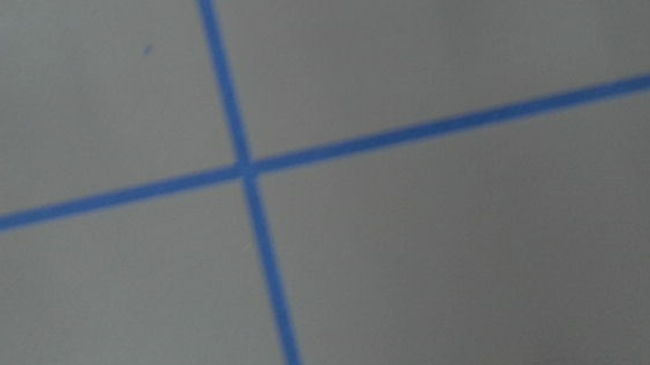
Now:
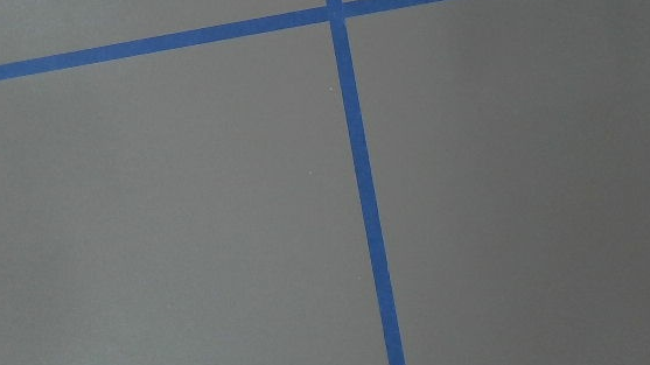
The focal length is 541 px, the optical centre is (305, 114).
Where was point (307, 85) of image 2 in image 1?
[221, 245]
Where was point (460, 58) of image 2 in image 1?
[372, 211]
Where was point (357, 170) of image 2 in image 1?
[275, 329]
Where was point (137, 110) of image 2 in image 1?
[49, 276]
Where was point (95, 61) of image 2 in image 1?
[4, 229]
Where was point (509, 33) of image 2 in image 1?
[419, 184]
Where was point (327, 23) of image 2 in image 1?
[240, 179]
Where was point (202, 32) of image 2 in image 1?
[112, 195]
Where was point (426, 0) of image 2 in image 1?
[335, 154]
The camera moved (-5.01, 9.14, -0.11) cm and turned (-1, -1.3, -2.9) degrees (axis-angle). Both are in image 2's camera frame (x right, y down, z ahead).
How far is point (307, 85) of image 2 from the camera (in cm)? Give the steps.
Match in image 1: (221, 245)
Lens distortion: small
Corrected for the turn = (221, 245) rotated by (1, 1.3, 2.9) degrees = (228, 231)
Shift in y = 231 - 85 = 146 px
Pixels from centre = 231 - 114 = 117 px
Depth = (focal length * move down - pixels from centre * move ahead) / shift = (541 * 9.14 - 117 * (-0.11)) / 146 = (4944.74 - (-12.87)) / 146 = 4957.61 / 146 = 34.0 cm
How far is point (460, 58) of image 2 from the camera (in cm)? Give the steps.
Match in image 1: (372, 211)
Lens distortion: small
Corrected for the turn = (372, 211) rotated by (1, 1.3, 2.9) degrees = (380, 205)
Shift in y = 205 - 58 = 147 px
Pixels from centre = 205 - 114 = 91 px
Depth = (focal length * move down - pixels from centre * move ahead) / shift = (541 * 9.14 - 91 * (-0.11)) / 147 = (4944.74 - (-10.01)) / 147 = 4954.75 / 147 = 33.7 cm
